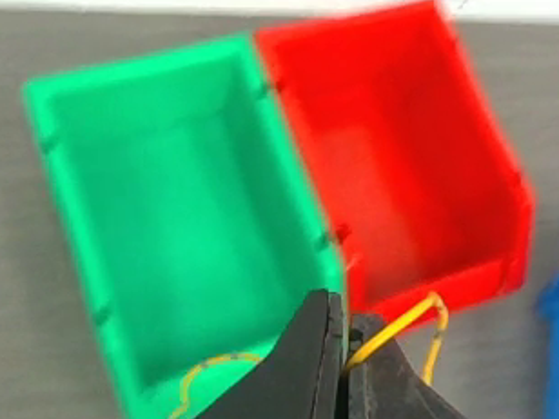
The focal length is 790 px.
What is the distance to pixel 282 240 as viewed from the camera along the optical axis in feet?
1.465

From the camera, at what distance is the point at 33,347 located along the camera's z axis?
435 millimetres

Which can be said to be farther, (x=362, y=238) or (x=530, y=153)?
(x=530, y=153)

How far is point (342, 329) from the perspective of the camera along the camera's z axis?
4.99 inches

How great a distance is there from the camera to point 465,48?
55.4 centimetres

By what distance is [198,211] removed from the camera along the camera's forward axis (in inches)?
18.65

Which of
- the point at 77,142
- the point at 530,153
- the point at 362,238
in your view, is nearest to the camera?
the point at 77,142

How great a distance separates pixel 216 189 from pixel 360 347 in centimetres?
37.0

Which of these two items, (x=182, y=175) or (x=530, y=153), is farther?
(x=530, y=153)

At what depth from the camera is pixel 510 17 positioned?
572 mm

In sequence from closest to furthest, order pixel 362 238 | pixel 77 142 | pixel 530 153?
pixel 77 142, pixel 362 238, pixel 530 153

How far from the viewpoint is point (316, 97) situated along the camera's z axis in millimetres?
506

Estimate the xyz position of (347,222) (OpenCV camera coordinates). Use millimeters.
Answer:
(44, 8, 491)

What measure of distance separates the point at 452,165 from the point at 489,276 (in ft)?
0.244

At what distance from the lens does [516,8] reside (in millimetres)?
575

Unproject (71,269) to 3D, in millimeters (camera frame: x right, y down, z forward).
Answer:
(-115, 34, 452)

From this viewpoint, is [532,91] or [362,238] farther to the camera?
[532,91]

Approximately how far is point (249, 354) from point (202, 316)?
0.179 feet

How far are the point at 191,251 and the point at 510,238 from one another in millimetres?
186

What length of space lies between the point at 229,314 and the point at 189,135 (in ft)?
0.371

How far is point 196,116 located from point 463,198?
170 millimetres

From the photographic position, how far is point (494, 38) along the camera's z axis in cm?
56.2

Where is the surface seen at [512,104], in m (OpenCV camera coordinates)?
(0.166, -0.075, 0.545)
